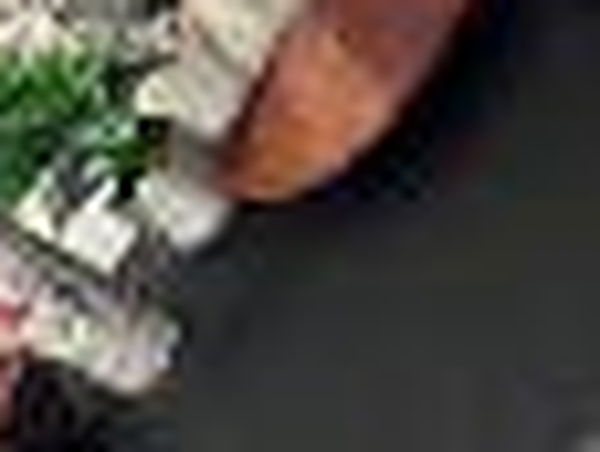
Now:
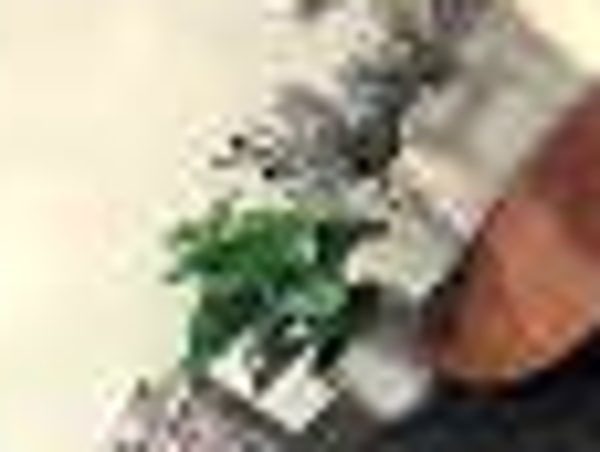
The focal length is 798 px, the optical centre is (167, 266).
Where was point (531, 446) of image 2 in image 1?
[322, 260]
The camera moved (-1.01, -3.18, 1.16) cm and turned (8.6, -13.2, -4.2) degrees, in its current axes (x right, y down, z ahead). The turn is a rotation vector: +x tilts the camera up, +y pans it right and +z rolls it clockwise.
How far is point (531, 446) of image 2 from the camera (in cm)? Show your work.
Same point in image 1: (322, 260)
Lens distortion: too large to triangulate
Depth by eye: about 45.6 cm
